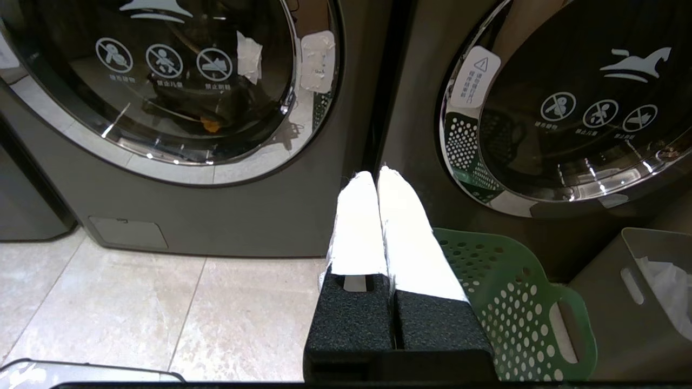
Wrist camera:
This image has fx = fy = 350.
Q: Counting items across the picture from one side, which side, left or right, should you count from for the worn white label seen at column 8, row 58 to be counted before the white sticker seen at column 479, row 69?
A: left
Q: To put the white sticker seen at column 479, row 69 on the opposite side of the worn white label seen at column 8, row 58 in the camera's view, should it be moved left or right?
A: left
